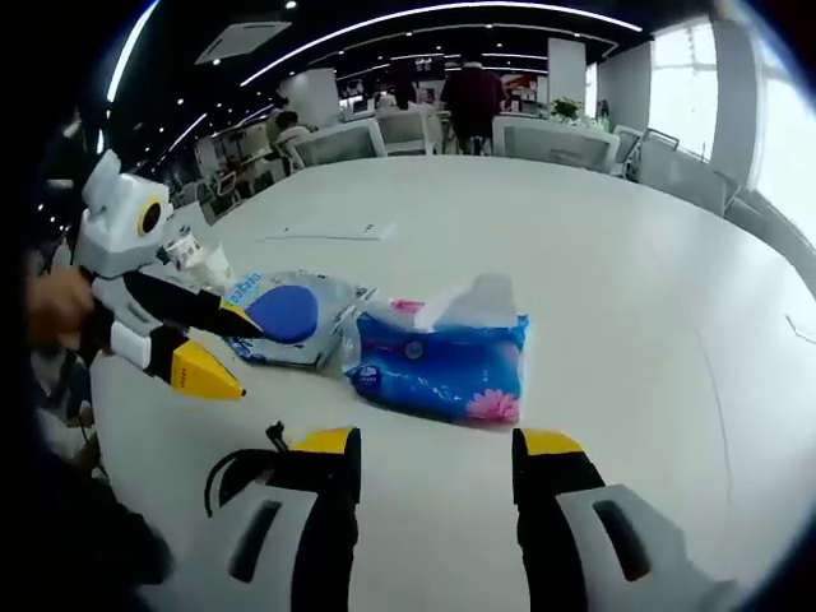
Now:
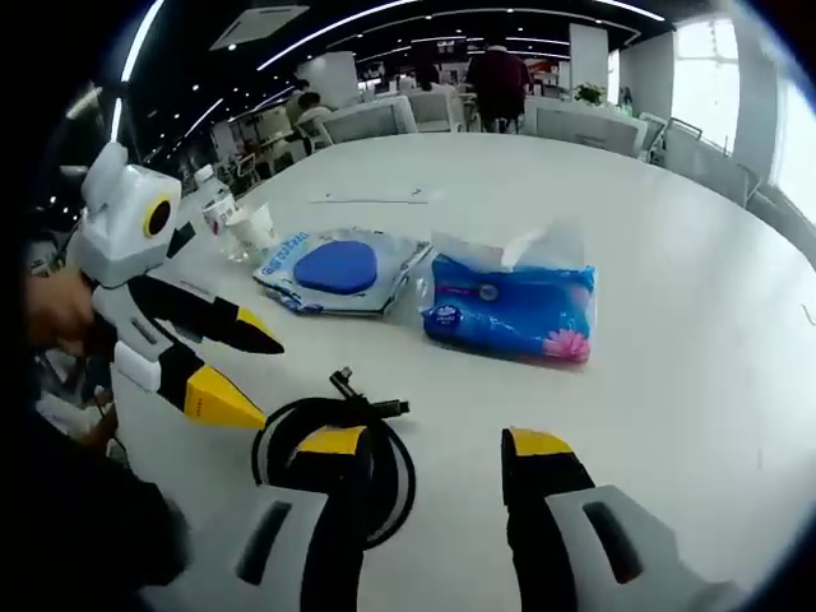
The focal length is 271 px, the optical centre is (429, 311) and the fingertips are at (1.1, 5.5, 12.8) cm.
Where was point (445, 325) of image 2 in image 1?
[368, 386]
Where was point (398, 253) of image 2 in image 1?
[338, 300]
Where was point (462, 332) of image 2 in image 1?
[384, 392]
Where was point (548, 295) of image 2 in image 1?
[474, 353]
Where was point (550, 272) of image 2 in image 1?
[474, 330]
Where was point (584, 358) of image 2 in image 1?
[514, 420]
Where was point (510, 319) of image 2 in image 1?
[436, 378]
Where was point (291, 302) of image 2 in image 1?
[240, 349]
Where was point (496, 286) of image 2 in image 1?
[422, 343]
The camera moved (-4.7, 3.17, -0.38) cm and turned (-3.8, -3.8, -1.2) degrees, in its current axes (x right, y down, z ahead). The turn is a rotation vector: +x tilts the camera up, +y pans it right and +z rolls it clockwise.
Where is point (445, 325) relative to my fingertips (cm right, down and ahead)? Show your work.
Same point in image 1: (368, 386)
Lens distortion: small
With the camera's turn undone = (368, 386) rotated by (3.8, 3.8, 1.2) degrees = (386, 365)
Disparity in x = 386 - 445 = -59 px
Pixels from centre = 386 - 429 = -43 px
Depth = (focal length * move right - pixels from centre * move ahead) / disparity = (271 * (-4.7) - (-43) * (-0.38)) / (-59) = (-1273.7 - 16.34) / (-59) = -1290.04 / (-59) = 21.9 cm
Right of the camera = (x - centre x) * depth / focal length = (445 - 429) * 21.9 / 271 = 1.3 cm
Down from the camera = (y - centre y) * depth / focal length = (325 - 311) * 21.9 / 271 = 1.1 cm
Offset = (right, down, depth) - fingertips = (1.3, 1.1, 21.9) - (1.1, 5.5, 12.8) = (0.2, -4.4, 9.1) cm
Is that point where the fingertips would close? no
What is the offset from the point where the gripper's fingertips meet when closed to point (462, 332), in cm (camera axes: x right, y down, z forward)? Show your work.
Same point in image 1: (384, 392)
Lens distortion: small
With the camera's turn undone = (384, 392) rotated by (3.8, 3.8, 1.2) degrees = (401, 371)
Disparity in x = 401 - 462 = -61 px
Pixels from centre = 401 - 429 = -28 px
Depth = (focal length * move right - pixels from centre * move ahead) / disparity = (271 * (-4.7) - (-28) * (-0.38)) / (-61) = (-1273.7 - 10.64) / (-61) = -1284.34 / (-61) = 21.1 cm
Right of the camera = (x - centre x) * depth / focal length = (462 - 429) * 21.1 / 271 = 2.6 cm
Down from the camera = (y - centre y) * depth / focal length = (332 - 311) * 21.1 / 271 = 1.6 cm
Offset = (right, down, depth) - fingertips = (2.6, 1.6, 21.1) - (1.1, 5.5, 12.8) = (1.5, -3.9, 8.3) cm
Is that point where the fingertips would close? no
